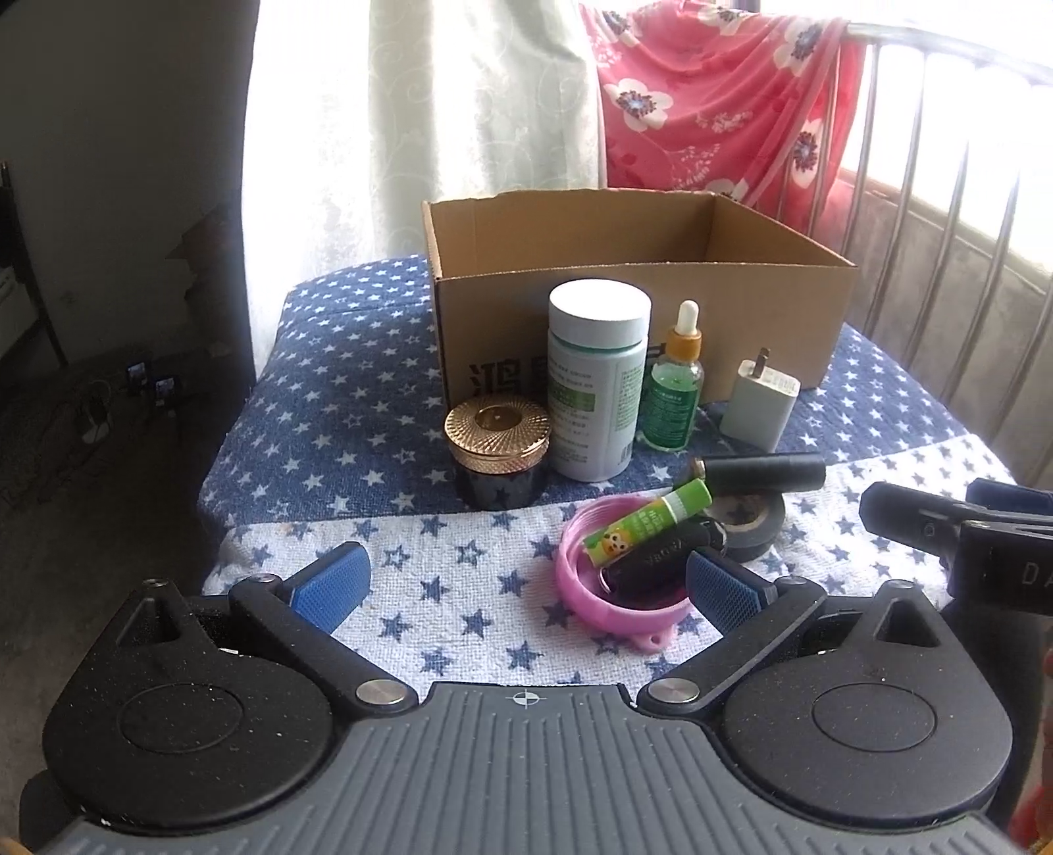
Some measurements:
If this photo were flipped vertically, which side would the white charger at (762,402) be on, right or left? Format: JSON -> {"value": "right"}
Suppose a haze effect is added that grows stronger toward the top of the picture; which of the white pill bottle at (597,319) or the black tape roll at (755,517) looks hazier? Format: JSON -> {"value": "the white pill bottle"}
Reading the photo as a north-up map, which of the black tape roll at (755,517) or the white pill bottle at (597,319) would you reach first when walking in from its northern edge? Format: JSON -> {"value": "the white pill bottle"}
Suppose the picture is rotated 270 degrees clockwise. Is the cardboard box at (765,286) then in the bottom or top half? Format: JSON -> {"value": "top"}
